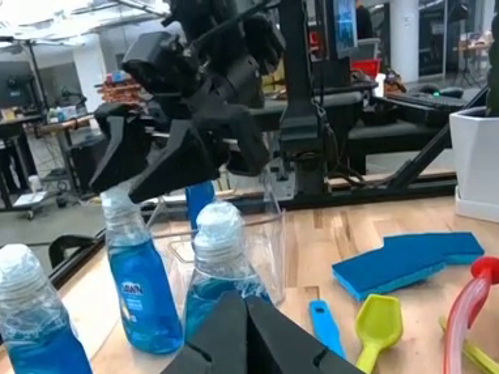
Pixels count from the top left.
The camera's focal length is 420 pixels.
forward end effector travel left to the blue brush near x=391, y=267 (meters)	0.319
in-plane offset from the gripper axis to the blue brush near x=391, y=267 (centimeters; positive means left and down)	-18.3, 12.6
